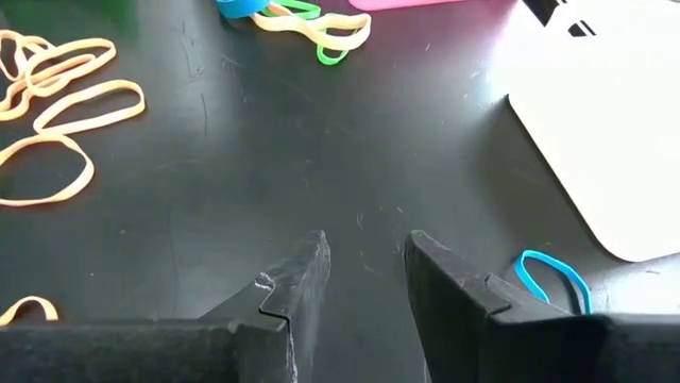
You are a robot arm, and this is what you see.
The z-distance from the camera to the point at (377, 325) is 8.3 in.
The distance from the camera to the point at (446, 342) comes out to 3.0 in.
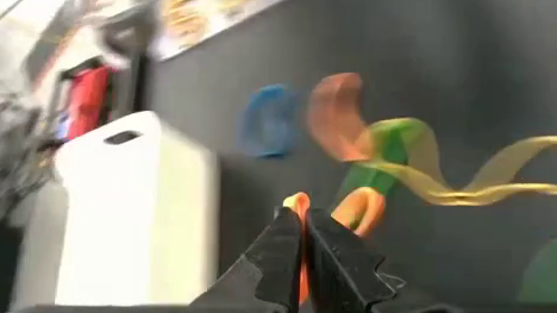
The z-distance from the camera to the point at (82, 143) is 14.1 in.
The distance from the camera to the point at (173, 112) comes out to 16.7 in.
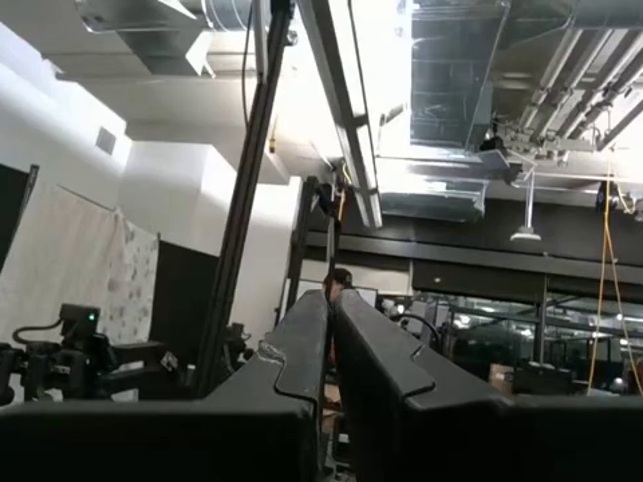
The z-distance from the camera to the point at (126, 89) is 117.0 in.
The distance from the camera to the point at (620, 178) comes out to 130.5 in.
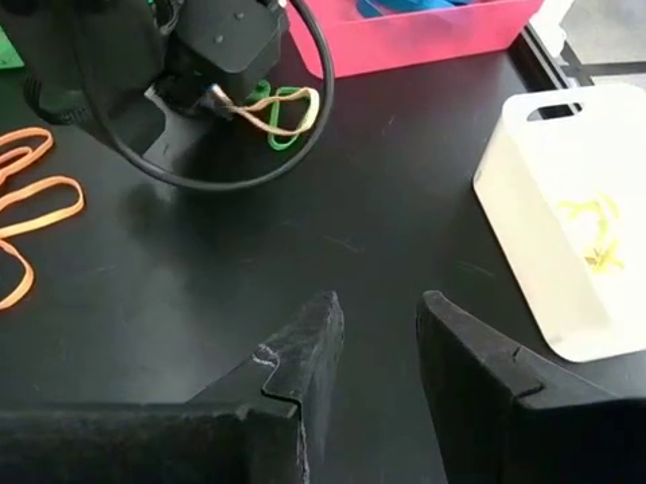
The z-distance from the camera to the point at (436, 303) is 3.7 in.
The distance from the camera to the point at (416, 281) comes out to 13.0 in.
